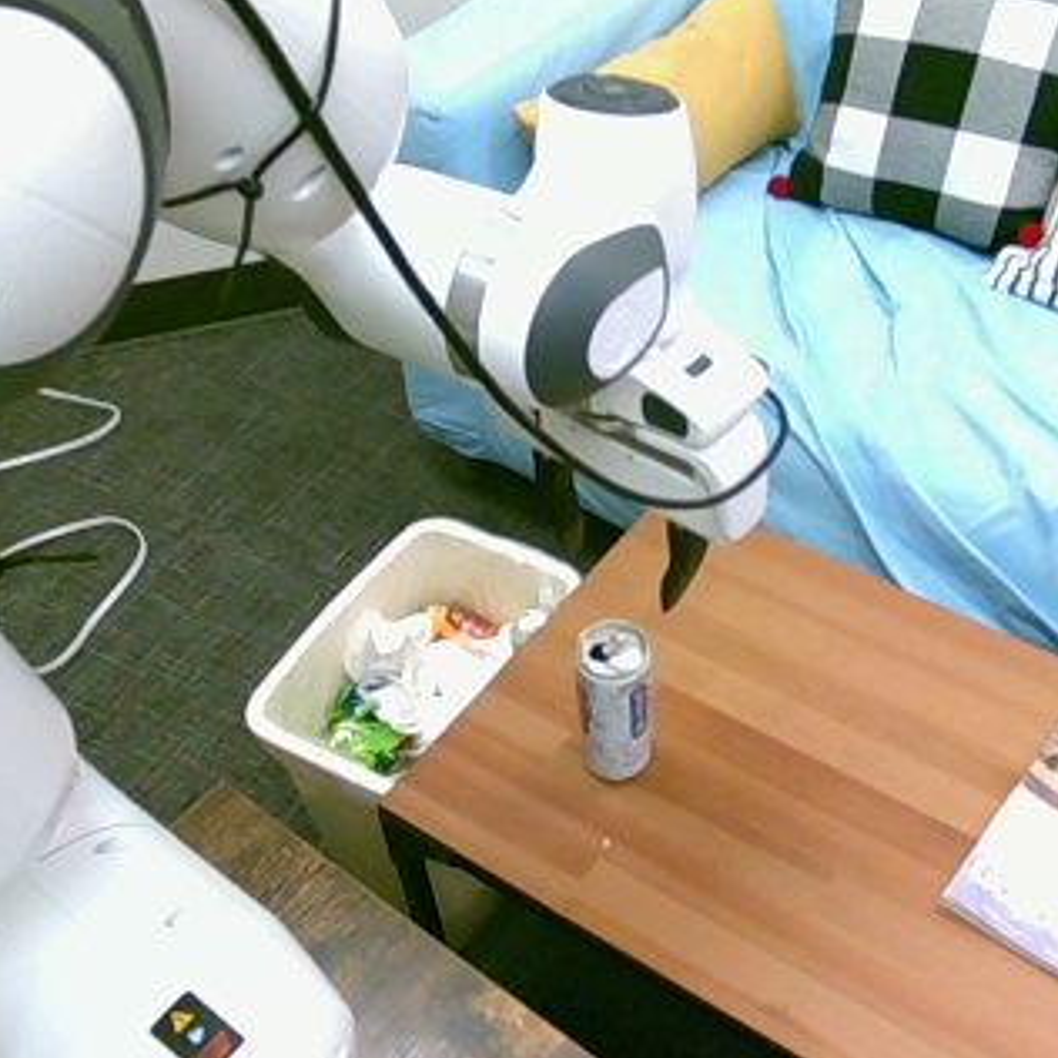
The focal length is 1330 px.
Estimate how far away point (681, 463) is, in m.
0.787
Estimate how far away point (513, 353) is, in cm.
63.4
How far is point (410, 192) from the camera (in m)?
0.662
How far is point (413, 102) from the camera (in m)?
0.452
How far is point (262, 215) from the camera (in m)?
0.433
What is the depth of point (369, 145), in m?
0.435
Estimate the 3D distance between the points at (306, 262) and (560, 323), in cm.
12.5
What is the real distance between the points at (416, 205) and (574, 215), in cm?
8.1
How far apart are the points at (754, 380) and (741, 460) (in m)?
0.046
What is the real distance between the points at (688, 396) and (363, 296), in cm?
18.5
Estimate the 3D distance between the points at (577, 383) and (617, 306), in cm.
4.2
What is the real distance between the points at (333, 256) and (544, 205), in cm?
10.5
